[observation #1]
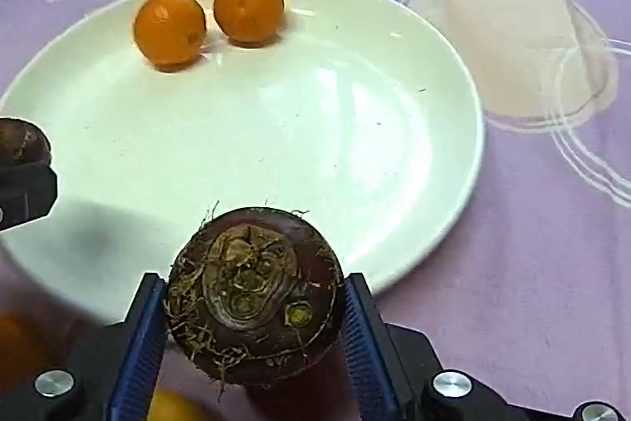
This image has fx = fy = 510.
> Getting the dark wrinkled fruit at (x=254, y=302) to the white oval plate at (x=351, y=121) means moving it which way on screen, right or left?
right
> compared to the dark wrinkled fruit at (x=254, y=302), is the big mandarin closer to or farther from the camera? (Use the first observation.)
farther
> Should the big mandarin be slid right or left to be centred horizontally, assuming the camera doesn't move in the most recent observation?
right
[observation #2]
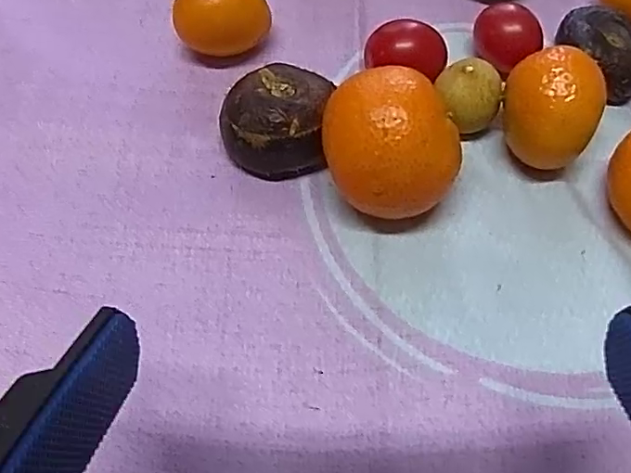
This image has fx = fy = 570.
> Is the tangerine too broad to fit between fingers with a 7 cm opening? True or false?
false
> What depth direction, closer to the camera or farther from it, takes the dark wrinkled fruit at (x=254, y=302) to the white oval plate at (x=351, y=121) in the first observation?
farther
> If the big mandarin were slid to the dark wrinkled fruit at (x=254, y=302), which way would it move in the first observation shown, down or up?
down
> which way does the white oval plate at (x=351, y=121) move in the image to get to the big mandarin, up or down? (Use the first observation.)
up
